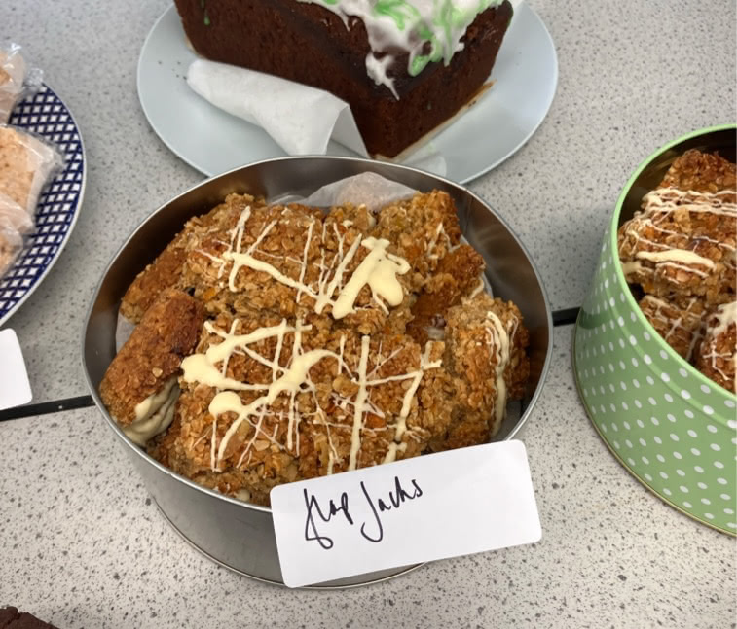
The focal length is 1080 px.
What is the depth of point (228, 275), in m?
0.456
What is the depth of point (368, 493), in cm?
39.5
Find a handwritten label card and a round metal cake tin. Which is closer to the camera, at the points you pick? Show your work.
Handwritten label card: at (405, 513), depth ~ 39.5 cm
Round metal cake tin: at (277, 180), depth ~ 51.6 cm
Compare the depths: 39.5 < 51.6
Answer: handwritten label card
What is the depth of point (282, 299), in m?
0.454
